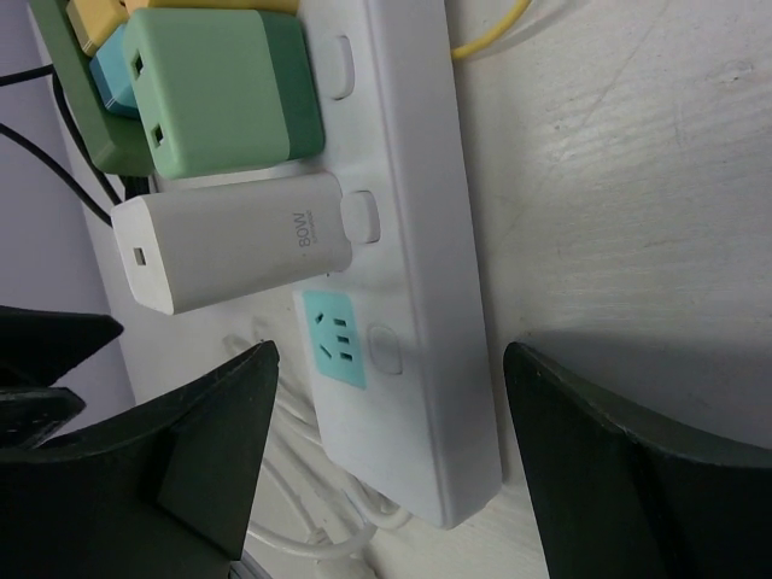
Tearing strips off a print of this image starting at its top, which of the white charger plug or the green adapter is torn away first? the green adapter
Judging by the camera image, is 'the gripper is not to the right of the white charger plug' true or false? false
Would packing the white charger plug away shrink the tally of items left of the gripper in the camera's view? yes
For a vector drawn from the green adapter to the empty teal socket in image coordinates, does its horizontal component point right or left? right
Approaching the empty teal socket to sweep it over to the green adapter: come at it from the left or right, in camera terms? right
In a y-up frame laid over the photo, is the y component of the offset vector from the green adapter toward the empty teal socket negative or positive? negative
